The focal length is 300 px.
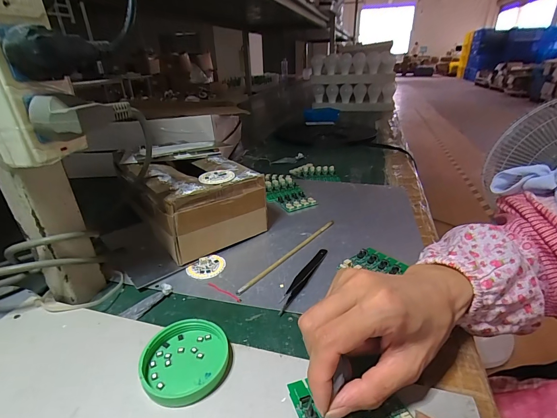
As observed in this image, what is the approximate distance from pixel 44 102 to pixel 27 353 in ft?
0.657

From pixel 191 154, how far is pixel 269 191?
0.145 m

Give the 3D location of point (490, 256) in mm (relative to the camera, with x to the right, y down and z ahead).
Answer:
(179, 40, 253)

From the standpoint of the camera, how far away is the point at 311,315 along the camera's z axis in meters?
0.193

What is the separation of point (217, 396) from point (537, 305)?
27.7 cm

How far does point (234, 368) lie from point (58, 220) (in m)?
0.205

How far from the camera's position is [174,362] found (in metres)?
0.233

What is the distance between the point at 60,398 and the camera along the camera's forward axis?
0.700 ft

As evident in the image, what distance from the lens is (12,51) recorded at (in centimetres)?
19.1

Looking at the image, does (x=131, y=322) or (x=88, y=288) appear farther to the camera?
(x=88, y=288)

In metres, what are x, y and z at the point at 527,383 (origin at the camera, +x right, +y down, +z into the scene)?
(0.319, 0.224, 0.386)

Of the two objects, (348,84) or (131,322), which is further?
(348,84)

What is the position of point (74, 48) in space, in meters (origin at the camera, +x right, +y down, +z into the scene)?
(-0.146, -0.114, 0.215)

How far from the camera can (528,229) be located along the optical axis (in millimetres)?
297

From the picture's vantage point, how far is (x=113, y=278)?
13.48 inches

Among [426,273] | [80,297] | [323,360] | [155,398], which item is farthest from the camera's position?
[80,297]

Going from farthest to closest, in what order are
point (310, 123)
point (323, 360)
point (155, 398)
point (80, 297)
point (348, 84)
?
point (348, 84) → point (310, 123) → point (80, 297) → point (155, 398) → point (323, 360)

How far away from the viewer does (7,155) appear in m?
0.221

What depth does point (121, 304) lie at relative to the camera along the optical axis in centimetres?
30.9

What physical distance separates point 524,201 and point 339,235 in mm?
204

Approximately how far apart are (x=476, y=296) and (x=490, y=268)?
2.9cm

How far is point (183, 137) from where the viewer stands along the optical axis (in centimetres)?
62.8

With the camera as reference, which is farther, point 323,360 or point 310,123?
point 310,123
